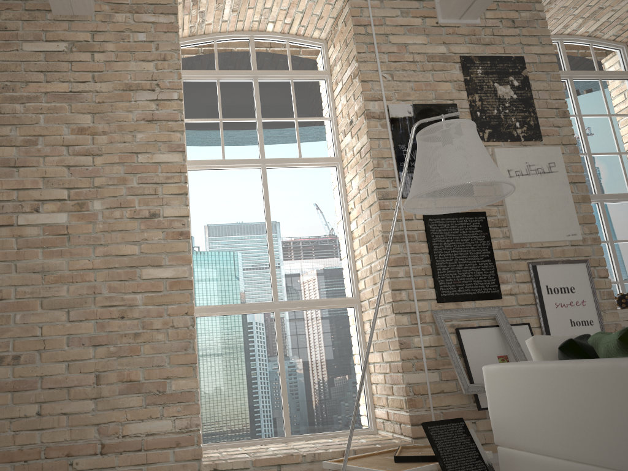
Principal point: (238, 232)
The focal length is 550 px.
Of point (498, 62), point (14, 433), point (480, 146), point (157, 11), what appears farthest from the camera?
point (498, 62)

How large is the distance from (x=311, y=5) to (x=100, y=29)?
6.01 feet

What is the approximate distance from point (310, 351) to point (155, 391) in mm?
1449

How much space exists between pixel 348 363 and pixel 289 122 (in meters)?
2.19

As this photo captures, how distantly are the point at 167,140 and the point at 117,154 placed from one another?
0.38m

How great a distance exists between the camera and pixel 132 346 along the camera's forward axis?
3652mm

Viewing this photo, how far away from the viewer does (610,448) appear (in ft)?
6.66

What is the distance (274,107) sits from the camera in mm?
5019

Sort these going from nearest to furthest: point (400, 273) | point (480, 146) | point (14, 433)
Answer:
1. point (480, 146)
2. point (14, 433)
3. point (400, 273)

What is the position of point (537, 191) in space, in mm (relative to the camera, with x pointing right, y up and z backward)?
(2358, 324, -4313)

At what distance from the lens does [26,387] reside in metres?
3.51

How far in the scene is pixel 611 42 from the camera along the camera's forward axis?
18.5ft

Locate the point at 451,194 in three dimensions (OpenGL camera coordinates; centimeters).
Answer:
(98, 18, -253)

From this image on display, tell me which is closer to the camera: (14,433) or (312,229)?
(14,433)

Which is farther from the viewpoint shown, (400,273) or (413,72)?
(413,72)

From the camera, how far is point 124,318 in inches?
146

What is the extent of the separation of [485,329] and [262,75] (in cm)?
287

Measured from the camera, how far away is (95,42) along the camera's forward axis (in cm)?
419

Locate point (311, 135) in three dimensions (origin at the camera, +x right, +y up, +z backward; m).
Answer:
(0.67, 0.89, -4.99)

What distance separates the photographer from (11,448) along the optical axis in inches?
134

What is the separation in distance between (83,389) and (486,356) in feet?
9.14

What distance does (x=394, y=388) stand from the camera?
3.98 meters

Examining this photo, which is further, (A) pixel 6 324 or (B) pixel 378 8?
(B) pixel 378 8
